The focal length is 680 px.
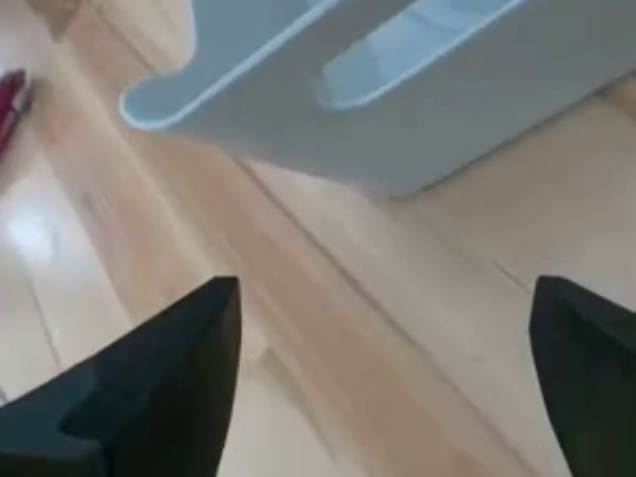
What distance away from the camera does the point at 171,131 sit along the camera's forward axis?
13.8 centimetres

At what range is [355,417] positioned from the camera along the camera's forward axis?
0.19m

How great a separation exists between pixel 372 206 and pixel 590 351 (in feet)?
0.39

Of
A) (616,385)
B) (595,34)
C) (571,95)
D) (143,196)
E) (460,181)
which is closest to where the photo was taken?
(616,385)

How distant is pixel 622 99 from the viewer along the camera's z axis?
15.9cm

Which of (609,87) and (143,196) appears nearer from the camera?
(609,87)

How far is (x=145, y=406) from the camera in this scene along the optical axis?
0.07m

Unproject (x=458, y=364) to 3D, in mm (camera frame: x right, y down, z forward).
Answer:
(35, 31, 172)

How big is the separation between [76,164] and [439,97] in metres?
0.24

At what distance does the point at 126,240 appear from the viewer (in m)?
0.29

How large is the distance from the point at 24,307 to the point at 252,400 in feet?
0.55

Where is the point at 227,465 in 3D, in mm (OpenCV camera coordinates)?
(-28, 70, 217)

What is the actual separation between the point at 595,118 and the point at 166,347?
0.415 feet

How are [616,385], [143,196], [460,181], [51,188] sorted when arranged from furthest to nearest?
[51,188], [143,196], [460,181], [616,385]

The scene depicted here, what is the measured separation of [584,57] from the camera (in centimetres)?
14.5

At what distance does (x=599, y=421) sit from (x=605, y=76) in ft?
0.32

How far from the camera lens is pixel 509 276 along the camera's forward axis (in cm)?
16.9

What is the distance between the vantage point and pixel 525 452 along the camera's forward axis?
0.16 meters

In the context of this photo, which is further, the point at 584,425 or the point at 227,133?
the point at 227,133

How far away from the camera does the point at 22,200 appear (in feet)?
1.20

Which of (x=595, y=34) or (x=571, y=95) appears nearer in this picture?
(x=595, y=34)

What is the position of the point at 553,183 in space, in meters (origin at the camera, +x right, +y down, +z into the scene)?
(0.058, -0.014, 0.167)

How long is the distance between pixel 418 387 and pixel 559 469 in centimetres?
4.0
